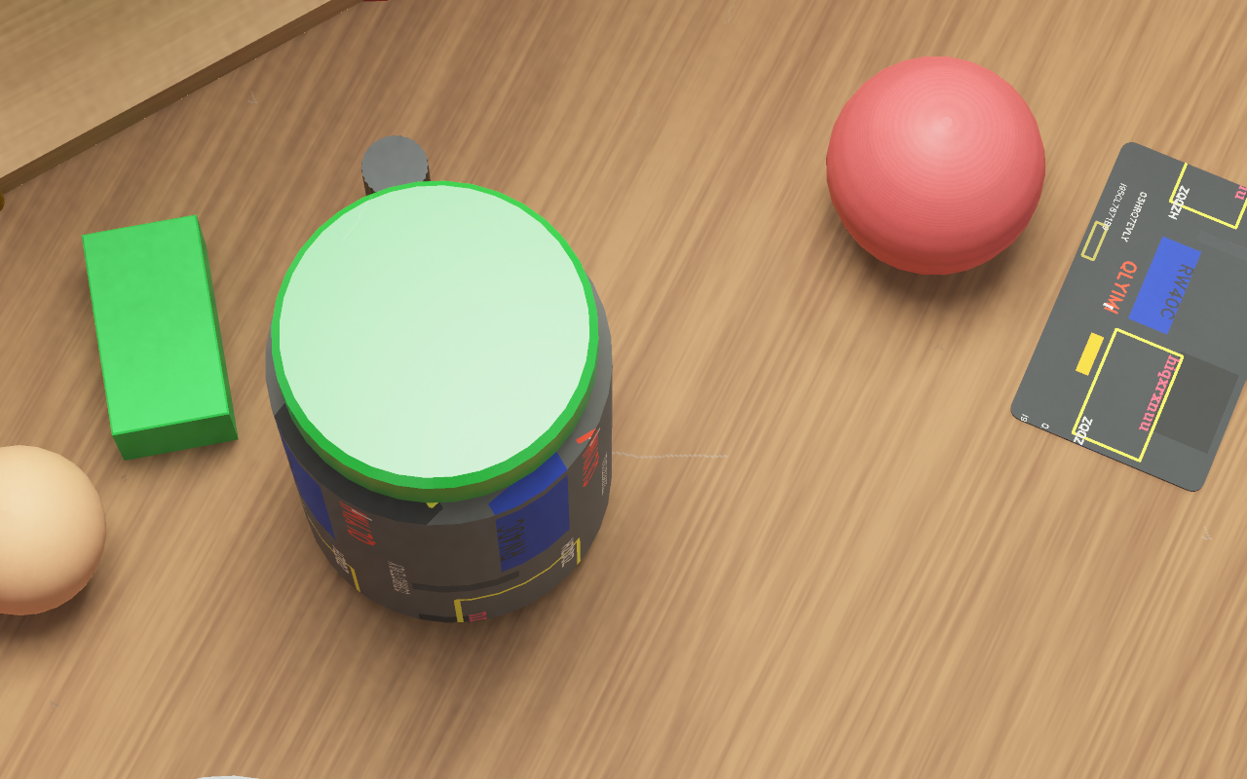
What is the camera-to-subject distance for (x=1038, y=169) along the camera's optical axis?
0.80m

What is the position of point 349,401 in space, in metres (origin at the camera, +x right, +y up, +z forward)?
(-0.061, -0.003, 0.704)

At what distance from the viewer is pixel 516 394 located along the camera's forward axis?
70.4 cm

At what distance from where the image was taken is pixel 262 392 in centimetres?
82.6

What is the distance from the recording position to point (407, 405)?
27.69 inches

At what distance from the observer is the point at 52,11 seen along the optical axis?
849 millimetres

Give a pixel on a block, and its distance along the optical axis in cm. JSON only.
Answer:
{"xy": [159, 338], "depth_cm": 80.7}

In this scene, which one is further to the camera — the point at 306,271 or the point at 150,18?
the point at 150,18

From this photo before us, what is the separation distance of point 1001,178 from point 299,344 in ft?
0.64

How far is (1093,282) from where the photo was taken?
0.84 meters

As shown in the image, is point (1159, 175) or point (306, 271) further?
point (1159, 175)

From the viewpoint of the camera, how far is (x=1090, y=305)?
834 millimetres

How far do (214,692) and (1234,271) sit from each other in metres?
0.29

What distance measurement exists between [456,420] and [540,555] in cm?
7.4

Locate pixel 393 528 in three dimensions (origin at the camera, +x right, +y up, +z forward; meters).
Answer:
(-0.053, -0.032, 0.723)

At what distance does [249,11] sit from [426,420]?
0.19 meters

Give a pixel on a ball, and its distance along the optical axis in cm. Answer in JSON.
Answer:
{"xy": [935, 165], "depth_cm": 78.9}

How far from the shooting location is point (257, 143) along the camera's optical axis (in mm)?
849
